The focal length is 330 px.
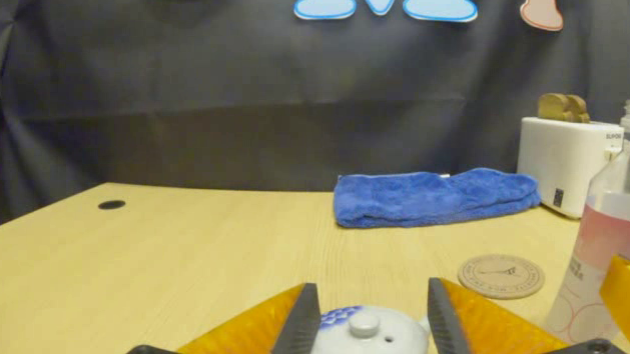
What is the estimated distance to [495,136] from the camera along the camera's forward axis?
0.618 metres

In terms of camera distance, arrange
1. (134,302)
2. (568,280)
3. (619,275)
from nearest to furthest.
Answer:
(619,275) → (568,280) → (134,302)

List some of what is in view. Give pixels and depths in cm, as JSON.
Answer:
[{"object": "wooden worktop", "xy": [150, 261], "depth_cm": 35.5}, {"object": "round coaster", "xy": [501, 275], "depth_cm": 28.1}, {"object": "lid", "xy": [369, 330], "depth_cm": 13.0}]

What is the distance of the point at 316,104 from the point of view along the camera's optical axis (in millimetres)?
628

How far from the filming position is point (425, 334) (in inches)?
5.29

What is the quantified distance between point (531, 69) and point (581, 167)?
0.354m

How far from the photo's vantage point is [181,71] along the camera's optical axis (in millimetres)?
627

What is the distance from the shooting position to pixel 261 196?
0.644m

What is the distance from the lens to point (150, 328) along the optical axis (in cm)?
22.7

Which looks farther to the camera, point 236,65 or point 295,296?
point 236,65

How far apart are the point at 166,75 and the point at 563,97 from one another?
2.657ft

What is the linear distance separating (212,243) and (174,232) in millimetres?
81

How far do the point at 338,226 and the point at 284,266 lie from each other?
0.467ft

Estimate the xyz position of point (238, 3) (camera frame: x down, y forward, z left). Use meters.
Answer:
(-0.417, 0.588, 0.182)

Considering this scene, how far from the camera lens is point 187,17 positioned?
59.8 cm

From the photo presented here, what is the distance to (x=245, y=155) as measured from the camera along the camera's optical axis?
2.176 feet

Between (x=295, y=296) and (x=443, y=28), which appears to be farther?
(x=443, y=28)

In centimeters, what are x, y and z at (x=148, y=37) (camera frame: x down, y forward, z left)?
(-35.1, 61.0, 40.5)
